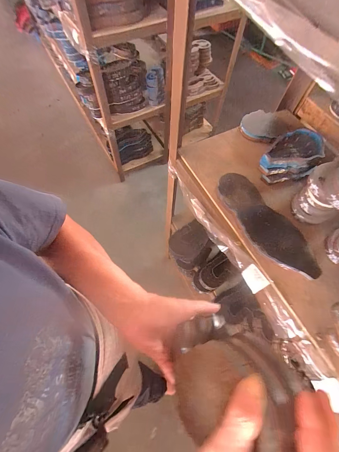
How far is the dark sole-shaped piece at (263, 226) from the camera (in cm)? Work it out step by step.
Edge pixels: (218, 179), (316, 279)
Actual size ≈ 30.9 cm
Apparent size = √((316 − 218)² + (279 − 179)²) = 140 px
Focal length ≈ 220 px
Depth = focal length × actual size ÷ apparent size = 220 × 30.9 ÷ 140 = 48.6 cm
